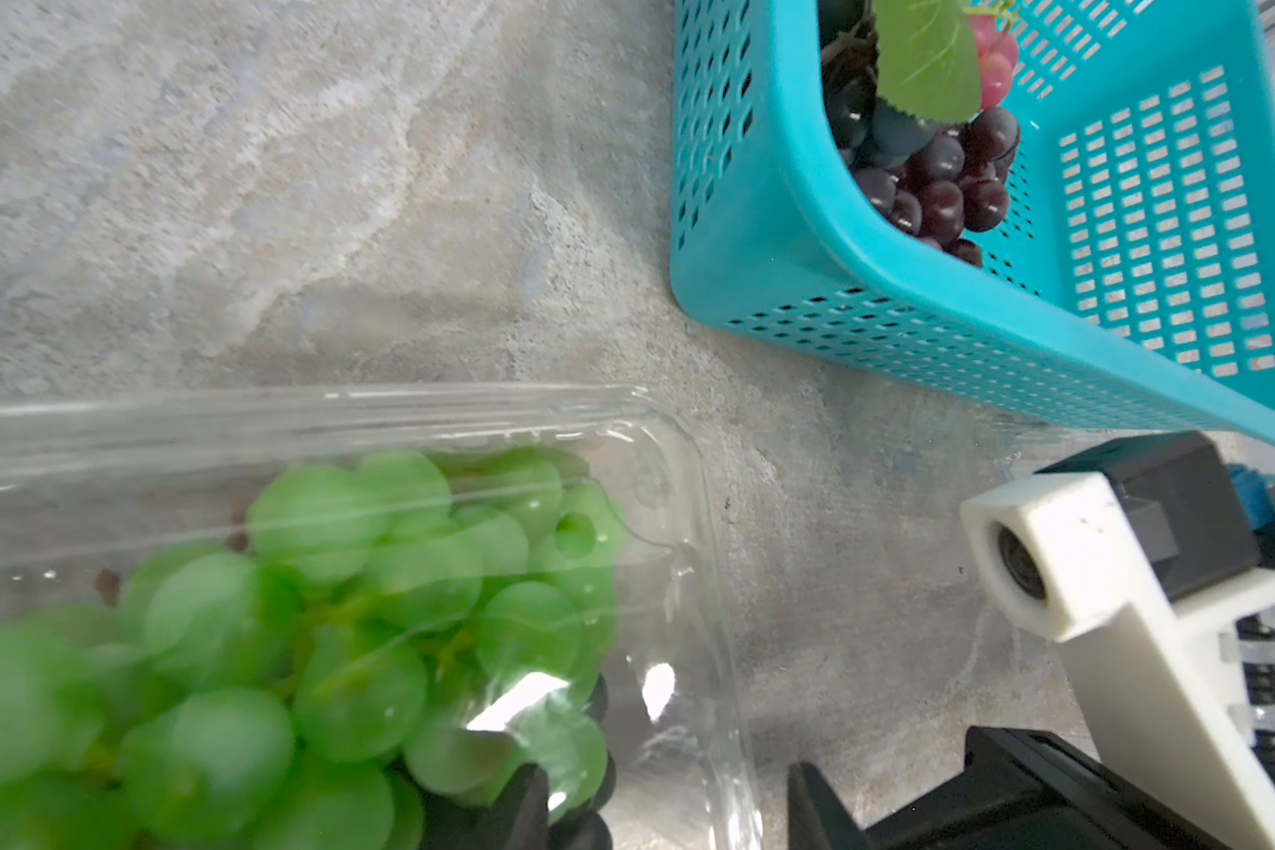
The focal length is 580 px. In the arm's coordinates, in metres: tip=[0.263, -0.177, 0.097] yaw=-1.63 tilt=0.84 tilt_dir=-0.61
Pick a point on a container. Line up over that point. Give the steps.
Container: pixel (22, 505)
Spot straight below the gripper: (603, 749)
Error right in the picture ≈ -0.110 m
Error up in the picture ≈ 0.048 m
Picture right, in the arm's axes = (cos(yaw), sin(yaw)) = (cos(-1.63), sin(-1.63)) = (-0.059, -0.998)
Picture up, in the arm's axes = (-sin(yaw), cos(yaw)) = (0.998, -0.059)
Move = error right × picture right + error up × picture up = -0.110 × (-0.059, -0.998) + 0.048 × (0.998, -0.059) = (0.054, 0.107) m
New position = tip + move = (0.263, -0.177) + (0.054, 0.107) = (0.317, -0.070) m
Length of the move = √(0.054² + 0.107²) = 0.120 m
Already lined up (within 0.02 m)? 0.120 ≥ 0.02, so no
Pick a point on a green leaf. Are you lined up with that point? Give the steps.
Green leaf: pixel (924, 51)
Spot straight below the gripper: (603, 749)
Error right in the picture ≈ 0.063 m
Error up in the picture ≈ 0.152 m
Picture right, in the arm's axes = (cos(yaw), sin(yaw)) = (cos(-1.63), sin(-1.63)) = (-0.059, -0.998)
Picture up, in the arm's axes = (-sin(yaw), cos(yaw)) = (0.998, -0.059)
Move = error right × picture right + error up × picture up = 0.063 × (-0.059, -0.998) + 0.152 × (0.998, -0.059) = (0.148, -0.072) m
New position = tip + move = (0.263, -0.177) + (0.148, -0.072) = (0.411, -0.249) m
Length of the move = √(0.148² + (-0.072)²) = 0.165 m
Lined up (within 0.02 m)? 0.165 ≥ 0.02, so no
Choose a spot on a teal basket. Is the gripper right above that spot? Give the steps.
Teal basket: pixel (1136, 312)
Spot straight below the gripper: (603, 749)
Error right in the picture ≈ 0.334 m
Error up in the picture ≈ 0.177 m
Picture right, in the arm's axes = (cos(yaw), sin(yaw)) = (cos(-1.63), sin(-1.63)) = (-0.059, -0.998)
Picture up, in the arm's axes = (-sin(yaw), cos(yaw)) = (0.998, -0.059)
Move = error right × picture right + error up × picture up = 0.334 × (-0.059, -0.998) + 0.177 × (0.998, -0.059) = (0.157, -0.344) m
New position = tip + move = (0.263, -0.177) + (0.157, -0.344) = (0.420, -0.521) m
Length of the move = √(0.157² + (-0.344)²) = 0.378 m
Lined up (within 0.02 m)? 0.378 ≥ 0.02, so no
